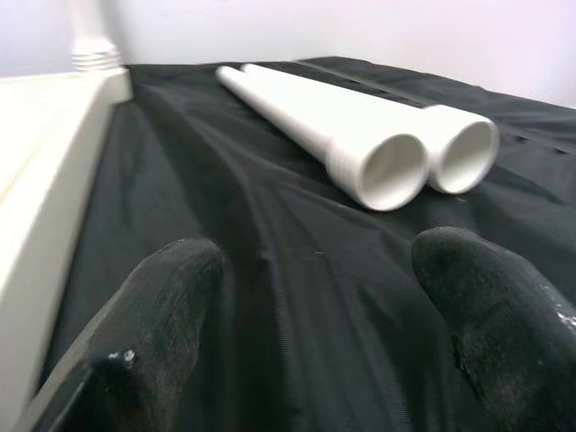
* **the surface at (373, 145) depth value:** 0.161 m
* **the surface at (177, 359) camera distance:** 0.070 m
* **closer one (the surface at (522, 406), the surface at (478, 139)):** The surface at (522, 406)
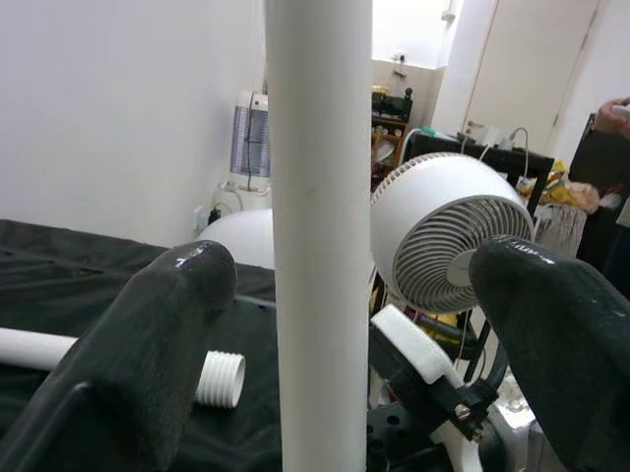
* **the surface at (152, 297) depth value:** 0.068 m
* **the surface at (522, 379) camera distance:** 0.081 m
* **closer one (the surface at (139, 318), the surface at (477, 442)):** The surface at (139, 318)
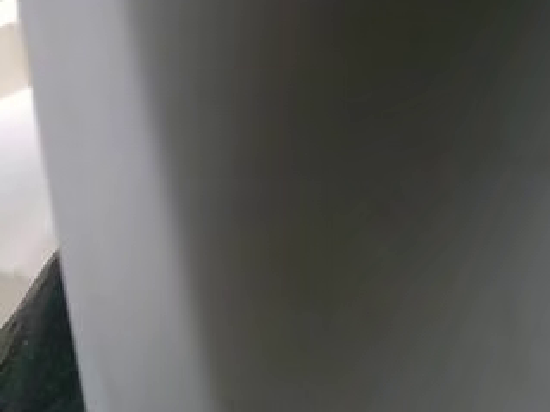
* **the surface at (243, 30) depth value:** 0.046 m
* **the surface at (204, 373) camera distance:** 0.058 m
